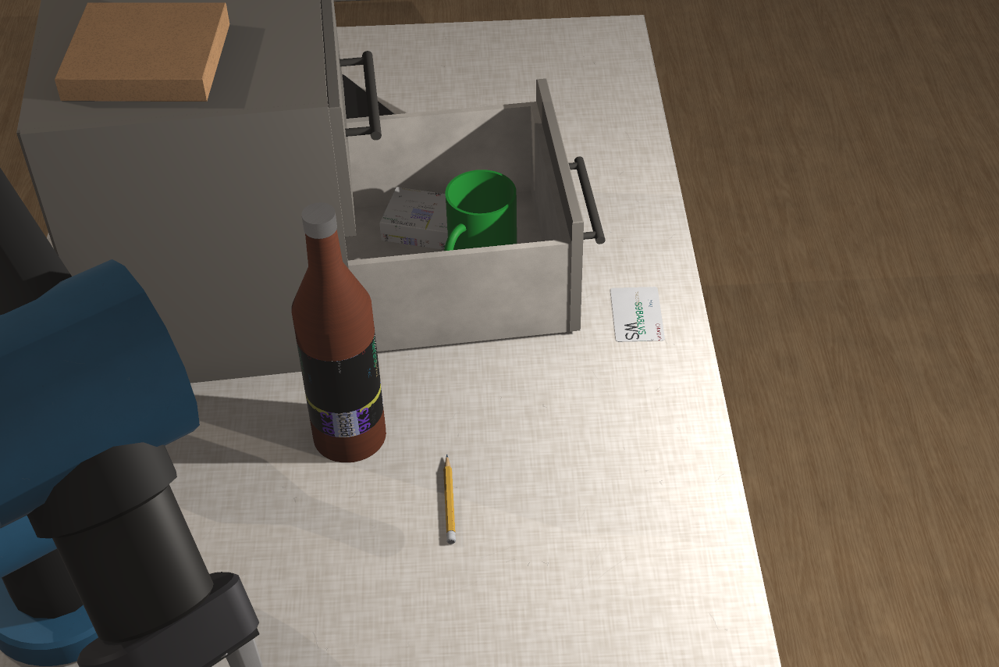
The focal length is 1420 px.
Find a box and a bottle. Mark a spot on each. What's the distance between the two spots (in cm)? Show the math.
Box: at (143, 52), depth ≈ 132.6 cm
Bottle: at (337, 347), depth ≈ 133.2 cm
Offset across the image ≈ 32.9 cm
Depth offset = 133.2 − 132.6 = 0.6 cm
Distance = √(offset across the image² + depth offset²) = √(32.9² + 0.6²) = 32.9 cm
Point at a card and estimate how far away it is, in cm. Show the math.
Location: (637, 314)
Edges: (614, 316), (660, 311)
Span in pixels = √((660 − 614)² + (316 − 311)²) = 46 px
Real span ≈ 5.3 cm
Depth = focal length × real span ÷ span in pixels = 1420 × 5.3 ÷ 46 = 163.6 cm
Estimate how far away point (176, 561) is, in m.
0.793
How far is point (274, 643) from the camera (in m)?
1.301
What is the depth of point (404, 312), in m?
1.517
